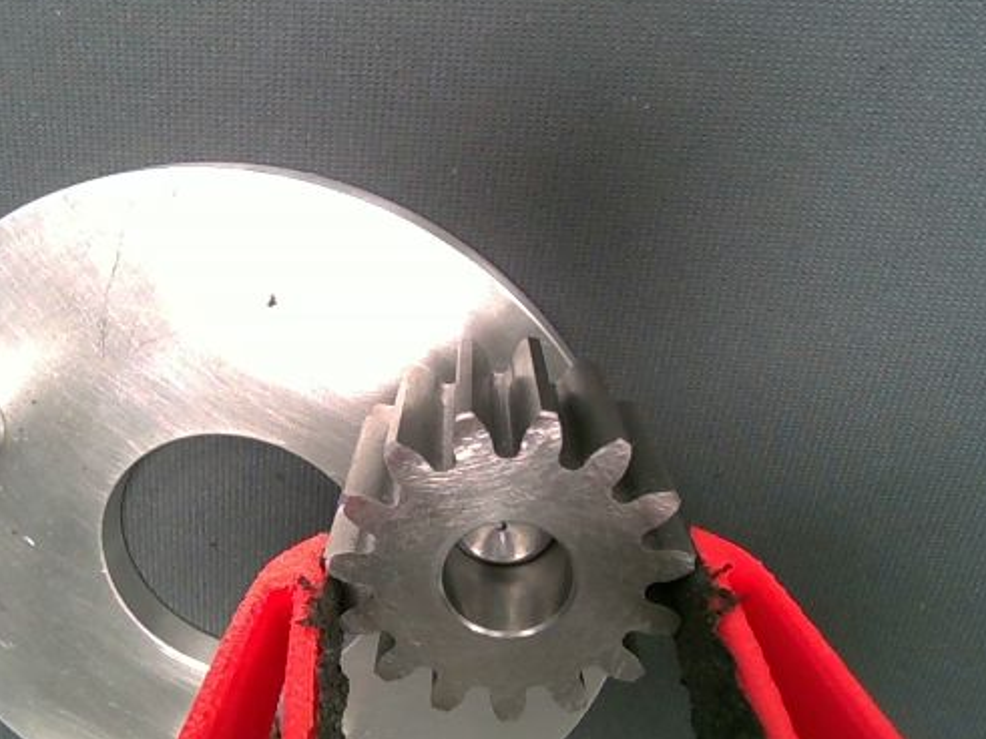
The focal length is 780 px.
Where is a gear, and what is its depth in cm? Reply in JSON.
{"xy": [462, 513], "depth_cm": 8.1}
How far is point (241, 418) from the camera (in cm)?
12.1
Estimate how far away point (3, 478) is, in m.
0.129
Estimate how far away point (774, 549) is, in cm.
13.2
